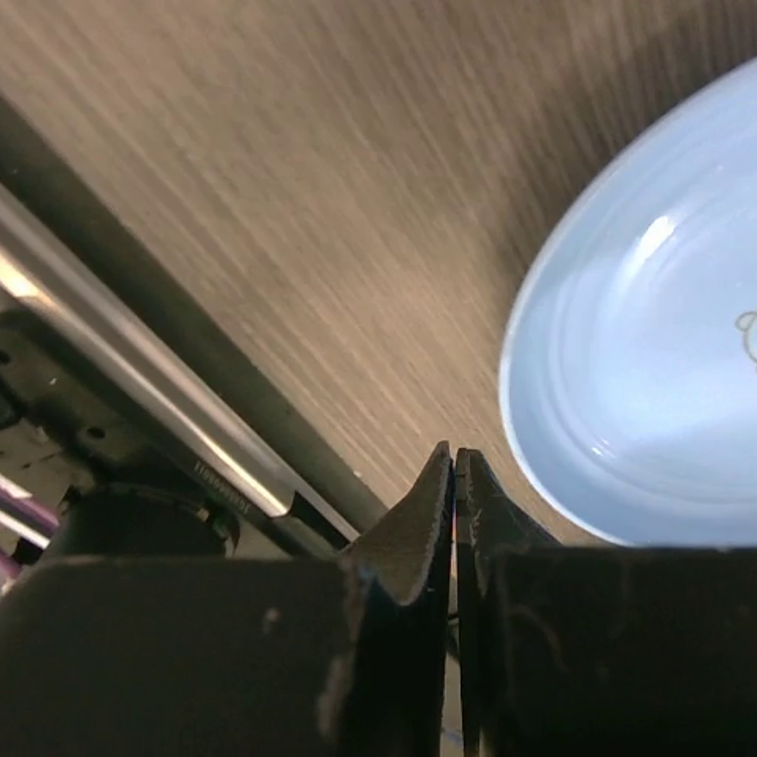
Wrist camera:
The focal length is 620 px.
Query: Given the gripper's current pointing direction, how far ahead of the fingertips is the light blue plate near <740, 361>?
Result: 5.5 cm.
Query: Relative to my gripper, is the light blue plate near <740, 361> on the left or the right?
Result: Right.
